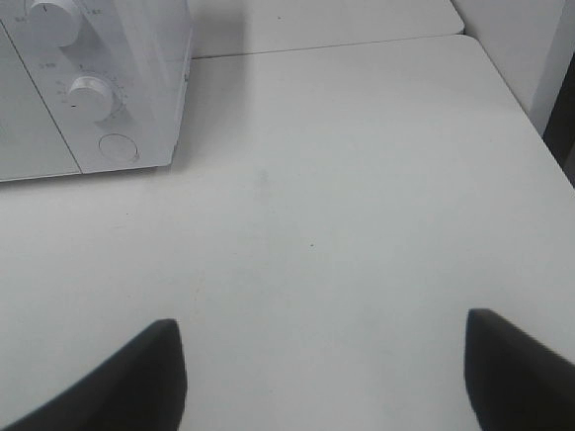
Relative to the jaws, the side-to-side position of the microwave seen at (88, 90) is one hundred eighty-eight millimetres left.
The microwave seen at (88, 90) lies ahead of the gripper tips, along the gripper axis, by three hundred forty millimetres.
